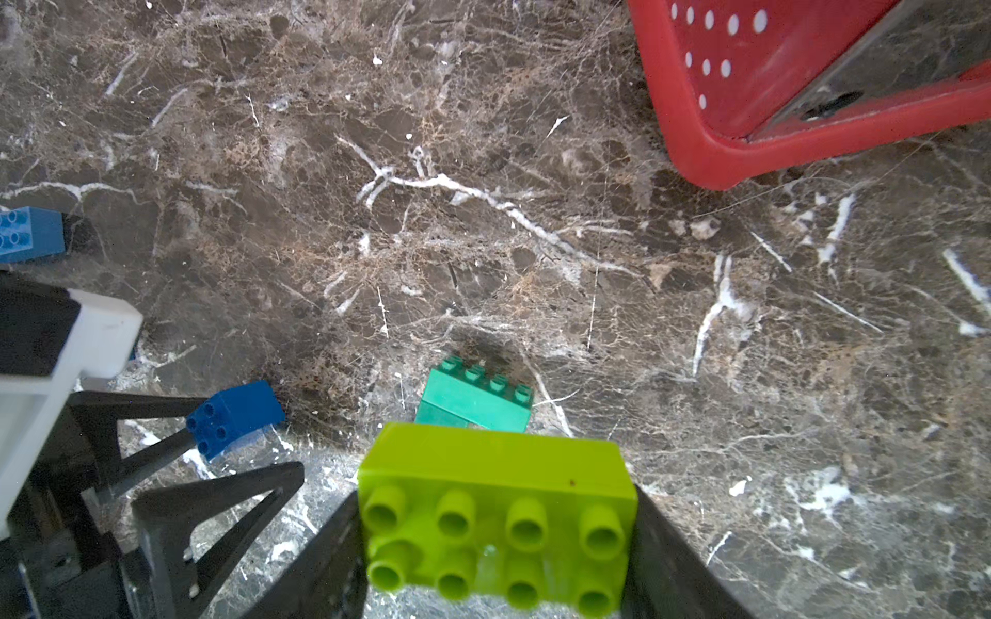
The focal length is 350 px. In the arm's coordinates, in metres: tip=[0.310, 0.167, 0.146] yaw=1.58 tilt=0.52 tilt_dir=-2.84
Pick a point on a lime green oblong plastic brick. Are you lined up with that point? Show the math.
Lime green oblong plastic brick: at (514, 510)
Where the gripper would land: (496, 505)
Error right in the picture ≈ 0.007 m
Error up in the picture ≈ 0.009 m
Picture right, in the arm's axes = (cos(yaw), sin(yaw)) = (cos(1.58), sin(1.58)) = (-0.009, 1.000)
Picture up, in the arm's axes = (-sin(yaw), cos(yaw)) = (-1.000, -0.009)
Move = error right × picture right + error up × picture up = 0.007 × (-0.009, 1.000) + 0.009 × (-1.000, -0.009) = (-0.009, 0.007) m
Goal = tip + move = (0.310, 0.167) + (-0.009, 0.007) = (0.301, 0.174) m
Distance to move = √((-0.009)² + 0.007²) = 0.011 m
Lined up (within 0.02 m)? 0.011 < 0.02, so yes
